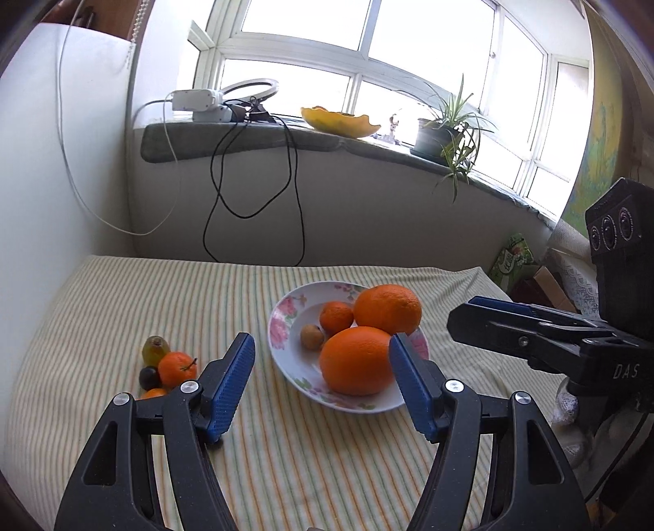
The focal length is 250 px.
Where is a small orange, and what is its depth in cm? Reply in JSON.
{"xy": [337, 316], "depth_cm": 26.7}
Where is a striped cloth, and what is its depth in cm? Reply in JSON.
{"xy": [296, 463], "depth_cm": 15.9}
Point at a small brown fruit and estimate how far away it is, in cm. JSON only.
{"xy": [312, 338], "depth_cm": 25.3}
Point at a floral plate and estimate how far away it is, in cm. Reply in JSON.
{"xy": [301, 306], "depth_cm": 29.0}
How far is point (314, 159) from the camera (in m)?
0.488
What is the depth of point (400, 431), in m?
0.196
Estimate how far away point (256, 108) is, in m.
0.552
